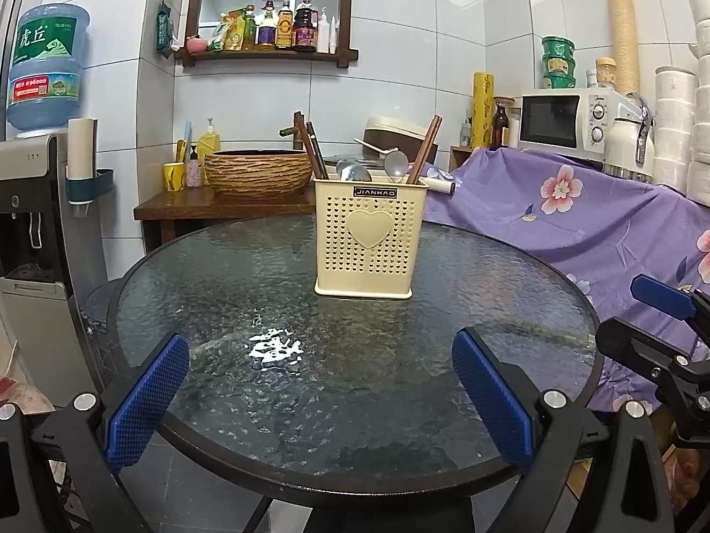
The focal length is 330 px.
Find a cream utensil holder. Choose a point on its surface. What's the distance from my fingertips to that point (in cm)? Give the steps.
Where the fingertips would meet: at (321, 323), depth ≈ 13.1 cm
Cream utensil holder: at (370, 240), depth ≈ 41.6 cm
Ahead = object depth - fingertip depth = 41.6 - 13.1 = 28.5 cm
Right of the fingertips ≈ 6.1 cm
Down from the fingertips ≈ -3.1 cm
Straight-line distance = √(ahead² + right² + down²) = √(28.5² + 6.1² + (-3.1)²) = 29.3 cm
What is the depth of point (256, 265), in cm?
54.2
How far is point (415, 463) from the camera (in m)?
0.192
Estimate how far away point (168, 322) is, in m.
0.357
